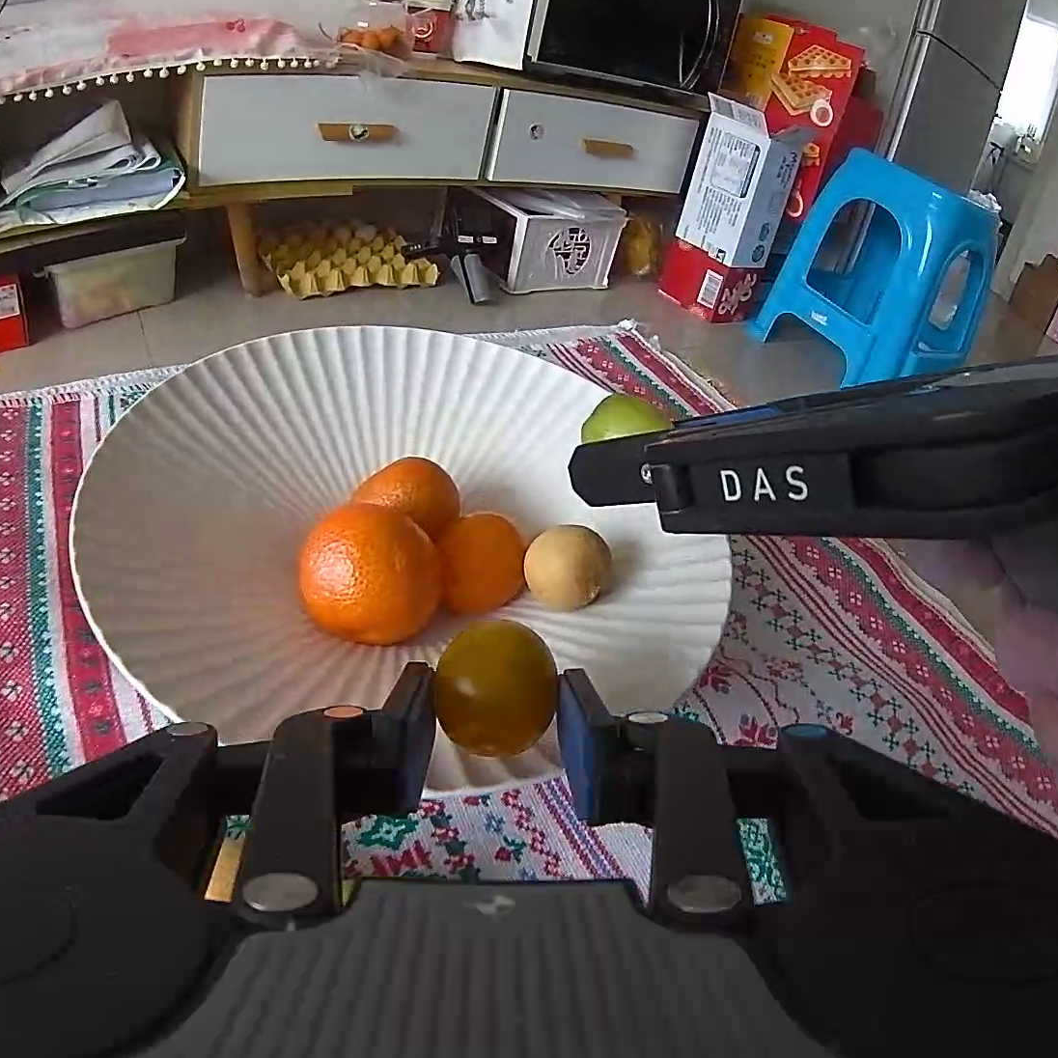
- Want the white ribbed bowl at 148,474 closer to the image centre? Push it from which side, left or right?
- Left
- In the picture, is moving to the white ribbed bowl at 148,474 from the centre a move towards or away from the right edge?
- Away from
